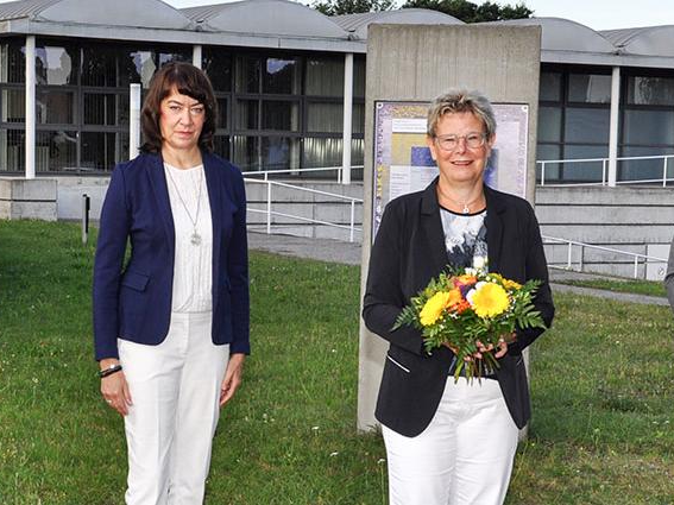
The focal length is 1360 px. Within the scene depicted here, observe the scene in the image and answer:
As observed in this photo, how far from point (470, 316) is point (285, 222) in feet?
75.6

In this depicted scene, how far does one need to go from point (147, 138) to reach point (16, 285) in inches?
409

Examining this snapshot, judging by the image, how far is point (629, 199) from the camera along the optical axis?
30.0 meters

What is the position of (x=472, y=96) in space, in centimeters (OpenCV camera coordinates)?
(43, -50, 435)

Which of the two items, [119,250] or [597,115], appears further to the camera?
[597,115]

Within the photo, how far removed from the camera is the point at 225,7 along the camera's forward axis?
27.8 metres

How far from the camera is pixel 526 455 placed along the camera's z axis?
25.0ft

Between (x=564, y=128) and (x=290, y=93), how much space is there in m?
7.05

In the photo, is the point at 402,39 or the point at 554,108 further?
the point at 554,108

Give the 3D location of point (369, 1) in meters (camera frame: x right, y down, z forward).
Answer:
(1.85, -14.45, 78.13)

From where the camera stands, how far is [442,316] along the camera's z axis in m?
4.03

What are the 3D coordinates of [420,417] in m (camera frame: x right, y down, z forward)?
(0.26, 0.52, 4.26)

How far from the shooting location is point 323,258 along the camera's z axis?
64.9 ft

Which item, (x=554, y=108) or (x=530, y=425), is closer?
(x=530, y=425)

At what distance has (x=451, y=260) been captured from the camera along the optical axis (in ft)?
14.3

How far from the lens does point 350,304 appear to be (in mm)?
14298

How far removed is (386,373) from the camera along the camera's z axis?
14.6 ft

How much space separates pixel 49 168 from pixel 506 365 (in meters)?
23.6

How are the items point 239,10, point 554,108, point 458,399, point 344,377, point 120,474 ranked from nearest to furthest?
point 458,399 < point 120,474 < point 344,377 < point 239,10 < point 554,108

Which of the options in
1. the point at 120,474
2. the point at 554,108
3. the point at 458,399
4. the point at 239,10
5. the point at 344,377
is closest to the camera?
the point at 458,399

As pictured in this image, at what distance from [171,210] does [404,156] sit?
2825 mm

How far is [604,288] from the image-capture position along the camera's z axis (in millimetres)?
17970

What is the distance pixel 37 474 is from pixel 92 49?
21.1m
